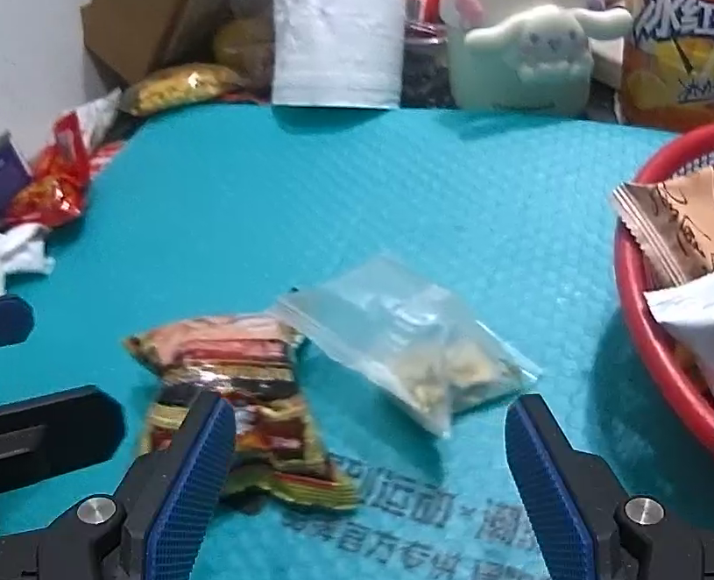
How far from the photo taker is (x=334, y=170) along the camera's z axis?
309mm

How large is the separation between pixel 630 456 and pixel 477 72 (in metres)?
0.230

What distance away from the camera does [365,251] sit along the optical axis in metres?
0.266

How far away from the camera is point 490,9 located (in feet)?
0.858

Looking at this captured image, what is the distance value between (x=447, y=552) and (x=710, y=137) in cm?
19.5

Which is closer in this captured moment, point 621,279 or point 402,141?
point 621,279

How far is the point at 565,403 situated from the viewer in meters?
0.195

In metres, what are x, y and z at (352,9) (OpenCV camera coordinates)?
(-0.003, -0.171, 0.299)

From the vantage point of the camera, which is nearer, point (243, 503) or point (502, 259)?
point (243, 503)

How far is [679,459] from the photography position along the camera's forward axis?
0.167 meters

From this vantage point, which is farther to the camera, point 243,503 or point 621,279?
point 243,503

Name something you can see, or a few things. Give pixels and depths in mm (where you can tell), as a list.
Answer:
- white paper-towel roll [335,14]: 300 mm
- cream cartoon-dog water jug [514,5]
- clear bag [418,338]
- round red plastic basket [672,399]: 133 mm
- yellow-capped iced-tea bottle [698,14]: 221 mm
- foil cereal packets [243,408]

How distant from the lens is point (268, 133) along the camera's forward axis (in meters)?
0.348

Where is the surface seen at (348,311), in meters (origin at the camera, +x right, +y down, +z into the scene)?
(-0.003, 0.008, 0.199)

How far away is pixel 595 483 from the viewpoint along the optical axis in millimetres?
83

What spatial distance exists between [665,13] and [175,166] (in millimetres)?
329

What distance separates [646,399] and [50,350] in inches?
11.65

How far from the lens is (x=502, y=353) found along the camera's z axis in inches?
7.81
